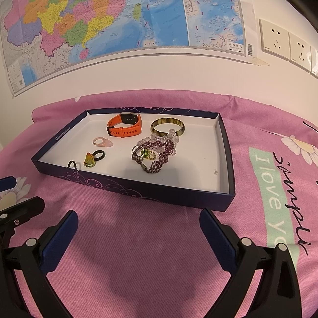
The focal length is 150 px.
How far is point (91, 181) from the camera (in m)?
0.179
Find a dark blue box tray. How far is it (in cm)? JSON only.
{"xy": [137, 193], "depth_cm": 16.2}
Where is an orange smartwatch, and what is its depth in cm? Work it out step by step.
Location: (125, 128)
Edges: (106, 127), (141, 123)
Apparent size = √((141 − 106)² + (127 − 123)²) = 35 px
True size ≈ 6.4 cm
Distance from the camera = focal length × true size / apparent size = 150 × 6.4 / 35 = 27.4 cm
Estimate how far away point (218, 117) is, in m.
0.237
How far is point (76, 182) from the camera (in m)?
0.198
